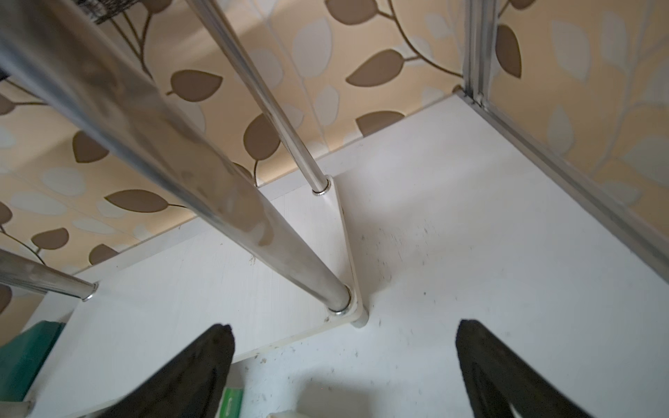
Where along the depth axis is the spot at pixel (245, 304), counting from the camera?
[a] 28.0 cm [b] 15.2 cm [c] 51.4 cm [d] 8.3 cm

[a]

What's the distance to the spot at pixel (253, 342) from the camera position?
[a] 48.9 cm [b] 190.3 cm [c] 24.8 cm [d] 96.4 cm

[c]

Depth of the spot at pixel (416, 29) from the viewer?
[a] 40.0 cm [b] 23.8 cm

[a]

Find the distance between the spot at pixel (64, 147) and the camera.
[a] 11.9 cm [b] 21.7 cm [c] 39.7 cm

[c]

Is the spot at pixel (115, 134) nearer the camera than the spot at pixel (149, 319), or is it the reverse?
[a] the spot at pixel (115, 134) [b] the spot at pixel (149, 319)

[a]

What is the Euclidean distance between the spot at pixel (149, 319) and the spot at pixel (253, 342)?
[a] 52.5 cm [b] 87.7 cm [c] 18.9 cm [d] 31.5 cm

[c]

